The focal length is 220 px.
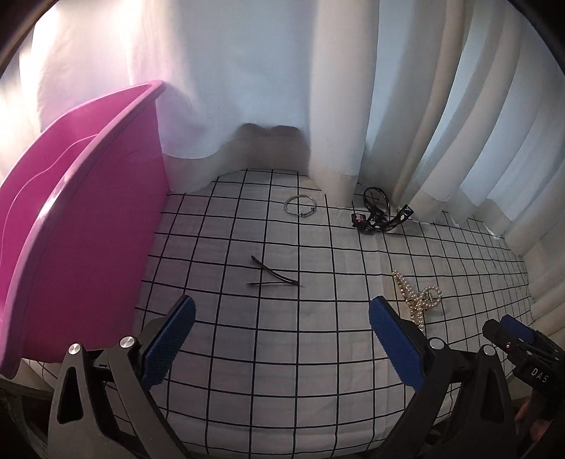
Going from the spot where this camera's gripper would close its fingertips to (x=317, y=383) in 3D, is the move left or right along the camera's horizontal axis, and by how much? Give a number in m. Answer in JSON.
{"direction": "right", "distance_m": 0.037}

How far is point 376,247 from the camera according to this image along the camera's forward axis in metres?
0.312

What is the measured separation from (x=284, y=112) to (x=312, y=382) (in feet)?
1.222

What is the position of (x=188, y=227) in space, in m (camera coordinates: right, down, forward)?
(-0.141, -0.014, 0.296)

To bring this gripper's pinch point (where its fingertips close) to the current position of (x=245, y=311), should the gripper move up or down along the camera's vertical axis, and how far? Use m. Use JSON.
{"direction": "down", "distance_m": 0.052}

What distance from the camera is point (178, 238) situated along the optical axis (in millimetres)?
284

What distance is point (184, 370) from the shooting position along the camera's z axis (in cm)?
18.7

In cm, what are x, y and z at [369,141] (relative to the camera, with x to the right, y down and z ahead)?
(14.7, -16.2, 32.3)

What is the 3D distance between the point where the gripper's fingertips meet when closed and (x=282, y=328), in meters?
0.123

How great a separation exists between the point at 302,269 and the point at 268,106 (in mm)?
252

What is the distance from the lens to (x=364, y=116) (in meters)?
0.219

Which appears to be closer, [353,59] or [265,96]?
[353,59]

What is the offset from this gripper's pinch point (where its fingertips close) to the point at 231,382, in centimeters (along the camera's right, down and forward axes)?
(-5.5, 12.0, 5.8)

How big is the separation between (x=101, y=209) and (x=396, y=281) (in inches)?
14.40

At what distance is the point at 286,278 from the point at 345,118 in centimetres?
21.2

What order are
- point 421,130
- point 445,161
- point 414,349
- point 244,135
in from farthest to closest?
point 244,135, point 445,161, point 421,130, point 414,349

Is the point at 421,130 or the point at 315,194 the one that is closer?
the point at 421,130

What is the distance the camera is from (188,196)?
32.9cm

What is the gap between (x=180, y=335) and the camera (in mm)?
87

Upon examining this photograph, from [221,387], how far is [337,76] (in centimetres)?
36.5

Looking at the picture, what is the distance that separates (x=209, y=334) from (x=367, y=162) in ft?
1.180

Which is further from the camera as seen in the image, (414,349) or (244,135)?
(244,135)

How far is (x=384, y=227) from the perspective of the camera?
12.16 inches

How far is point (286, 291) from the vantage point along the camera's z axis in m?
0.259

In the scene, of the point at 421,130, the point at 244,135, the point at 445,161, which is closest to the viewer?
the point at 421,130

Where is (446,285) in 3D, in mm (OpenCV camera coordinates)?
(275, 82, 285)

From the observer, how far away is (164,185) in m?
0.301
